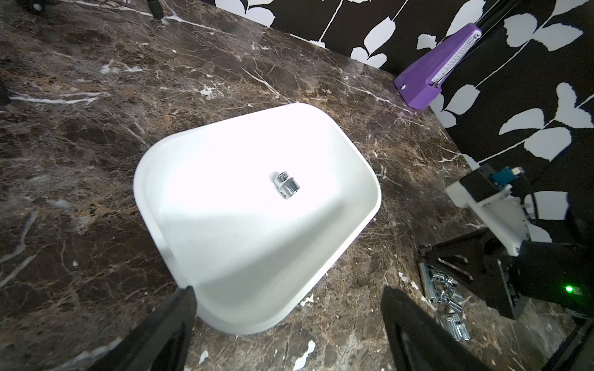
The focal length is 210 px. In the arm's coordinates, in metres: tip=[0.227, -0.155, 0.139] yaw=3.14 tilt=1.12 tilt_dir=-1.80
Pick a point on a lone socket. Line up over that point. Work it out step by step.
Lone socket: at (286, 185)
Going straight down, the gripper lands at: (233, 315)
Error right in the picture ≈ 0.043 m
Error up in the picture ≈ 0.132 m
Picture right, in the arm's axes = (cos(yaw), sin(yaw)) = (cos(3.14), sin(3.14)) = (-1.000, 0.002)
Picture up, in the arm's axes = (-sin(yaw), cos(yaw)) = (-0.002, -1.000)
Move = error right * picture right + error up * picture up = 0.043 * (-1.000, 0.002) + 0.132 * (-0.002, -1.000) = (-0.043, -0.132) m
Goal = tip + move = (0.227, -0.155) + (-0.043, -0.132) = (0.184, -0.287) m
Length of the move = sqrt((-0.043)^2 + (-0.132)^2) = 0.139 m
Lined up to begin with (within 0.02 m)? 0.139 >= 0.02, so no
